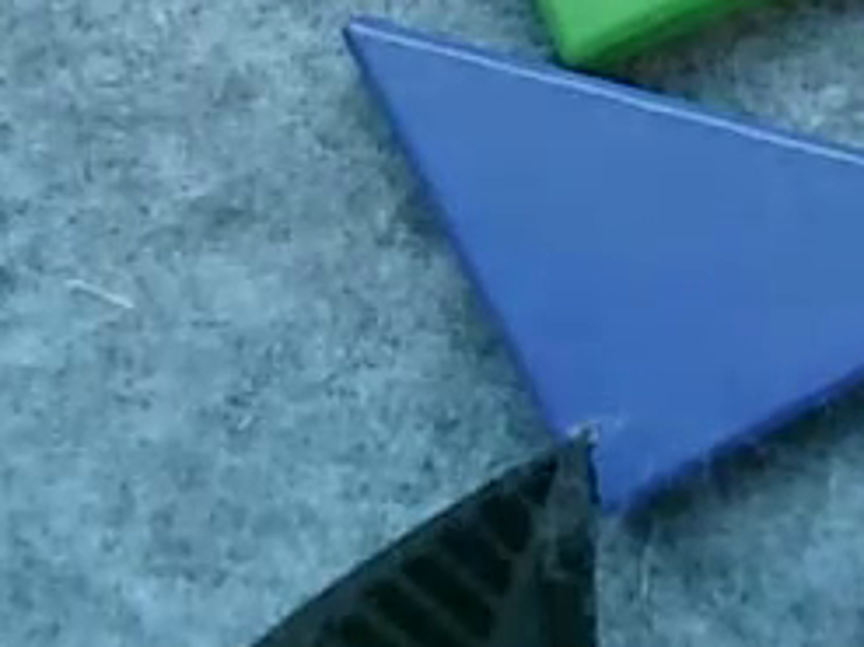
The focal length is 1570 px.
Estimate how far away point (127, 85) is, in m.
0.14
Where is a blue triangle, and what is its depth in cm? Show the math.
Position in the image: (694, 271)
Opposite edges: (632, 500), (735, 122)
Size in pixels = √((735 - 632)² + (500 - 122)²) = 392 px
True size ≈ 3.1 cm
Depth = focal length × true size / size in pixels = 1570 × 3.1 / 392 = 12.4 cm
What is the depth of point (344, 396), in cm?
13.5
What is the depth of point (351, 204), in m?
0.14
